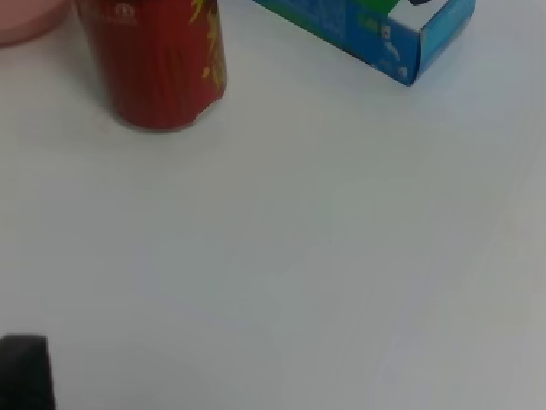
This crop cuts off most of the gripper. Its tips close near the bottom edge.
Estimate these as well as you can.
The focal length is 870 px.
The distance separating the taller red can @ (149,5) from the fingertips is 302 millimeters.
